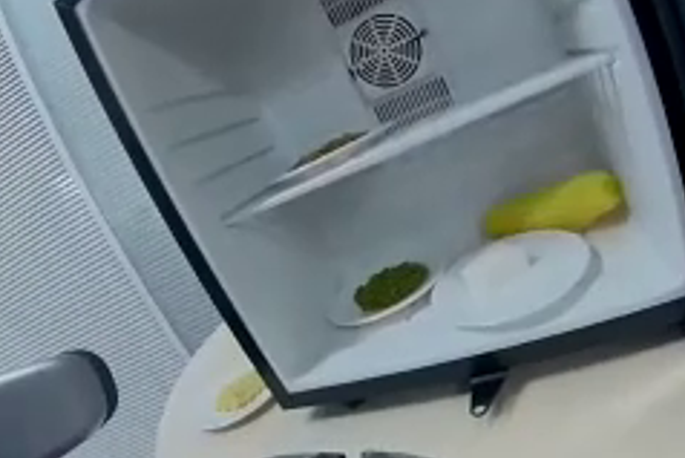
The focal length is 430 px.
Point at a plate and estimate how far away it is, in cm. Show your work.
Location: (516, 280)
Endpoints: (438, 300), (594, 261)
Span in pixels = √((594 - 438)² + (300 - 261)²) = 161 px
Real span ≈ 14.9 cm
Depth = focal length · real span / span in pixels = 430 · 14.9 / 161 = 39.8 cm
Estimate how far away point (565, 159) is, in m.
0.45
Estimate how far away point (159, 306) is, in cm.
142.1
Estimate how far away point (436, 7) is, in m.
0.43
